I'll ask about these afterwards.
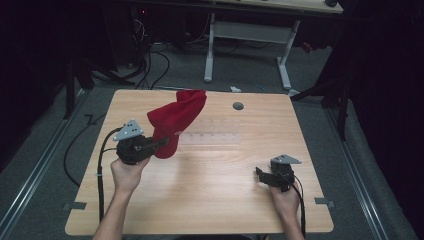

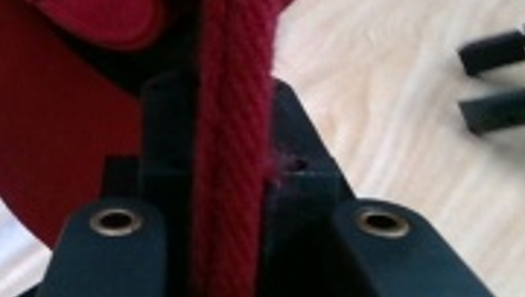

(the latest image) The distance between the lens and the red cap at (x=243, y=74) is 0.072 m.
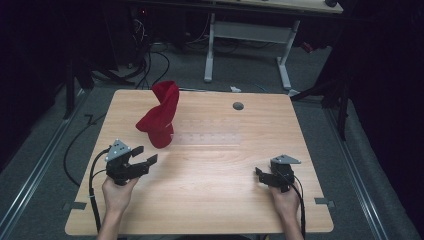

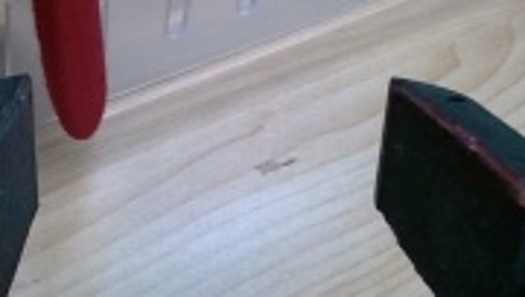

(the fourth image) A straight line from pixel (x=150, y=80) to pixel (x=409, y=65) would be 0.169 m long.
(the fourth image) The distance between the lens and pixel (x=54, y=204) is 0.274 m.
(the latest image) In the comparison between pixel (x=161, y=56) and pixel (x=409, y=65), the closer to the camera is pixel (x=161, y=56).
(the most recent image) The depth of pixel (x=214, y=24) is 0.330 m.
